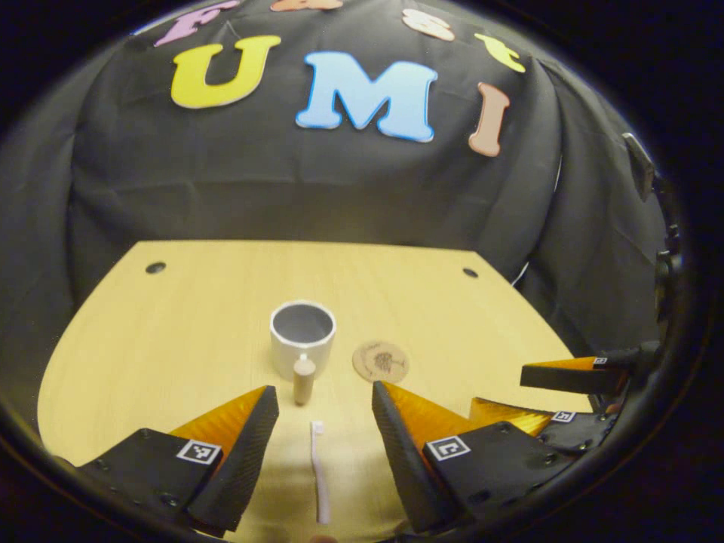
Work out how far the round brown coaster is from the camera's viewpoint. Answer "n/a" if you can't see it.
Answer: Close to 15.7 inches.
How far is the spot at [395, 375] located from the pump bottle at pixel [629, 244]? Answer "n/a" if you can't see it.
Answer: n/a
what is distance of the spot at [129, 296] to the camera
Answer: 13.9 inches.
What distance is the wooden table at pixel [157, 339] from the camera at? Answer "n/a" if you can't see it.
Answer: Looks like 12.1 inches.
